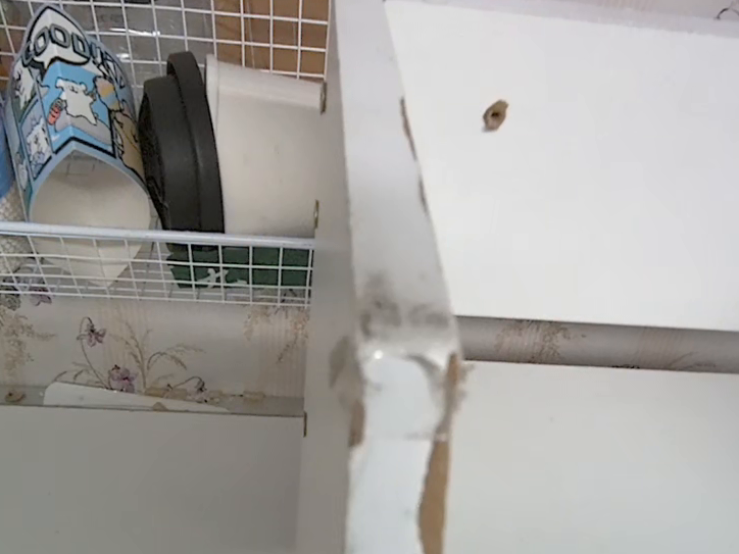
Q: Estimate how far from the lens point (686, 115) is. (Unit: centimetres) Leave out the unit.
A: 17.2
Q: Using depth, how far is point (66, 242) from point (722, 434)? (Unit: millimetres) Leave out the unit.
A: 257
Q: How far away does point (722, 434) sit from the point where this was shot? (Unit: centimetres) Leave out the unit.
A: 21.7
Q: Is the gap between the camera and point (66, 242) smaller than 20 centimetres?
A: no
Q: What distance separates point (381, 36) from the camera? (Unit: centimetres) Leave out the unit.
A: 13.0
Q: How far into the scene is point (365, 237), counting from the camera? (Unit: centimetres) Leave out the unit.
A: 7.8
